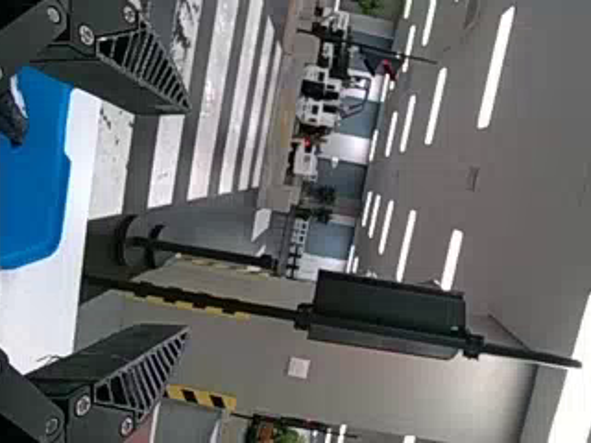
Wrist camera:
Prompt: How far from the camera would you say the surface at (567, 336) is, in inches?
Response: About 87.8 inches.

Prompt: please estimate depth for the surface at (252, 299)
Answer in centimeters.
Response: The surface at (252, 299) sits about 270.0 centimeters away.

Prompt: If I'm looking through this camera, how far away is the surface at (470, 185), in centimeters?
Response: About 437.3 centimeters from the camera.

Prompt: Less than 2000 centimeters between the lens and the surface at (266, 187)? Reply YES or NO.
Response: YES

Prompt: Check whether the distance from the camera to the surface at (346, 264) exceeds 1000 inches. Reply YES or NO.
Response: NO

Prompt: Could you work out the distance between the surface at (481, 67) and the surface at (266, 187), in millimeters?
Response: Approximately 4077 millimeters.

